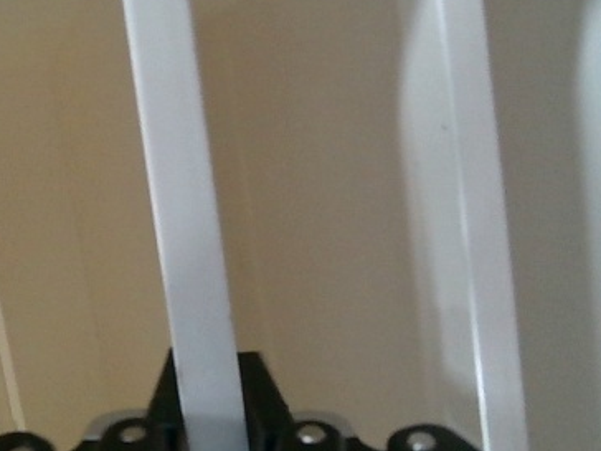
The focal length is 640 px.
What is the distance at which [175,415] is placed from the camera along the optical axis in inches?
5.32

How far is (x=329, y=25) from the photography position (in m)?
0.211

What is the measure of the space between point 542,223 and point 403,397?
0.077m

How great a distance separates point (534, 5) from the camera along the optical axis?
0.687 feet

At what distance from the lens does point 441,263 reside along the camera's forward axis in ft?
0.552

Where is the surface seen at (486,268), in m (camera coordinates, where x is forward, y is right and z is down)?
(0.157, 0.044, 0.010)

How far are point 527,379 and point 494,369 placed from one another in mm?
106

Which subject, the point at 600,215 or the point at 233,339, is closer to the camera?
the point at 233,339

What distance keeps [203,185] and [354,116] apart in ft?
0.334

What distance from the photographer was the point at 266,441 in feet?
0.404

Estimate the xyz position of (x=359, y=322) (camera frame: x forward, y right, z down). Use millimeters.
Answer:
(263, 23, 39)

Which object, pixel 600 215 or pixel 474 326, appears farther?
pixel 600 215

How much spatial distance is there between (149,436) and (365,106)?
121 millimetres

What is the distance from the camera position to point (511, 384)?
0.163 m

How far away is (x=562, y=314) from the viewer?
9.16 inches

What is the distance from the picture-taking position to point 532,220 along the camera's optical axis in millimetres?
235

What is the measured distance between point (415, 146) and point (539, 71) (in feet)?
0.244

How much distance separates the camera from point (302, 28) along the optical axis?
23.5cm

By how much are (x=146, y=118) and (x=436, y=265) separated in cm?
8.9

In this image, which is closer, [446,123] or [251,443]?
[251,443]

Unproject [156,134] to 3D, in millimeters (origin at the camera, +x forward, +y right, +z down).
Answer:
(119, -27, -17)

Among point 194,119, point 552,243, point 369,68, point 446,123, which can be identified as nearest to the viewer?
point 194,119

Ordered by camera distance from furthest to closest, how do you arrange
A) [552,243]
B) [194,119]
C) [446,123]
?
[552,243] → [446,123] → [194,119]
